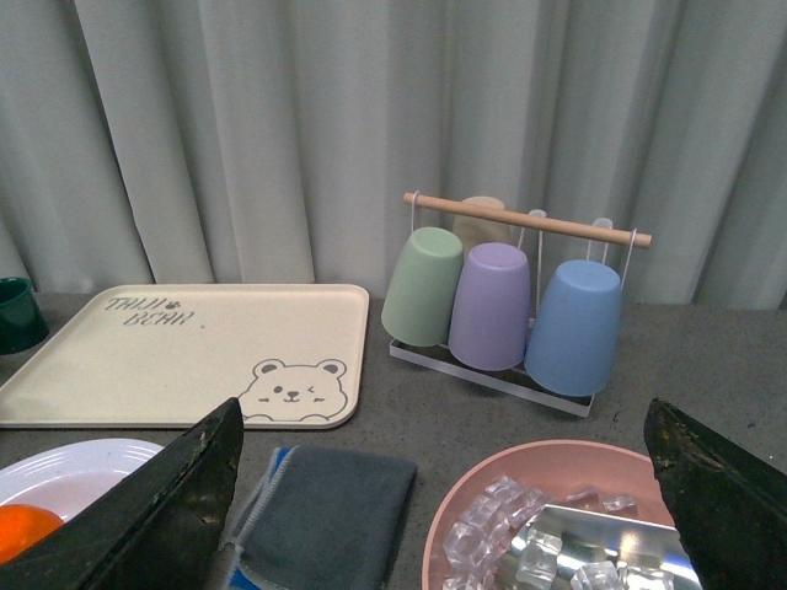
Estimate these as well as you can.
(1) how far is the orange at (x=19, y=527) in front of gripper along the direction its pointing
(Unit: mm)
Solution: Still 129 mm.
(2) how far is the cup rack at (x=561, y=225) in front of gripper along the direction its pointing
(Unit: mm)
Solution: Still 372 mm.
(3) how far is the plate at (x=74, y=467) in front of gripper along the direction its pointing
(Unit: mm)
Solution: Still 206 mm.
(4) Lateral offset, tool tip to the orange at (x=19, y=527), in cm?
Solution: Just about 26.0 cm to the left.
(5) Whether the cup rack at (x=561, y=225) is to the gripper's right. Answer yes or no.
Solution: yes
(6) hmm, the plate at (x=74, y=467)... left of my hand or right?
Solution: Hmm, left.
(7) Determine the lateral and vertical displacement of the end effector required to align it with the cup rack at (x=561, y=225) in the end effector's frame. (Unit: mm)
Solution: The gripper should go 153 mm to the right and 104 mm down.
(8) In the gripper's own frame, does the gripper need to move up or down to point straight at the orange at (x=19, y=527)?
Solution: To aim directly at the orange at (x=19, y=527), the end effector must shift, in its own frame, down.
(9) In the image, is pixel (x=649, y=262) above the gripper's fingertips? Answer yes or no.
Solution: Yes.
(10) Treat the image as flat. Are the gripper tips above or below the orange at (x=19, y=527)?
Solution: In the image, the gripper tips are above the orange at (x=19, y=527).
